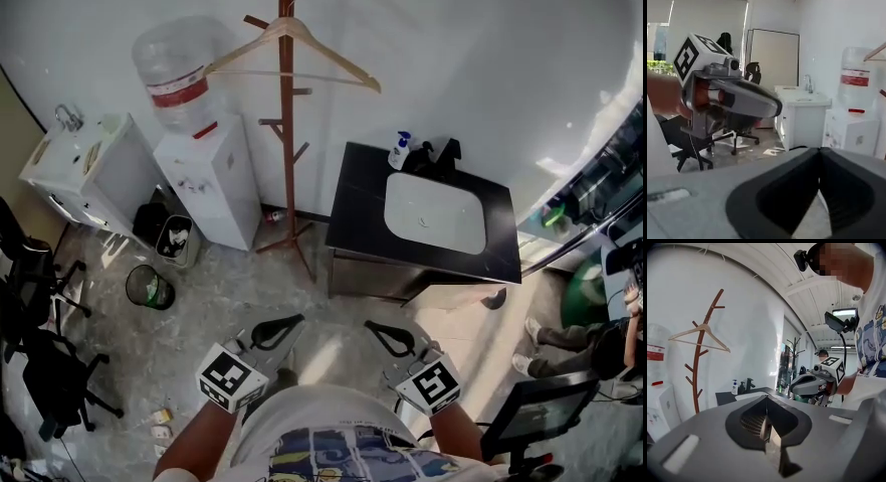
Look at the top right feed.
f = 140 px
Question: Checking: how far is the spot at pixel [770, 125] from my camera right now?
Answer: 266.8 cm

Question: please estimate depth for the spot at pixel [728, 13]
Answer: 284.0 cm

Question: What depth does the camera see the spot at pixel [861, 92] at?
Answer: 75.4 cm

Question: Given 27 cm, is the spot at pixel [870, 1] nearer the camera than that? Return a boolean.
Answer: False

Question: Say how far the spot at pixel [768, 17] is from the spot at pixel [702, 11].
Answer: 157.1 cm

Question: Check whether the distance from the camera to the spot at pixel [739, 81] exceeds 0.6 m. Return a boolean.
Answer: False

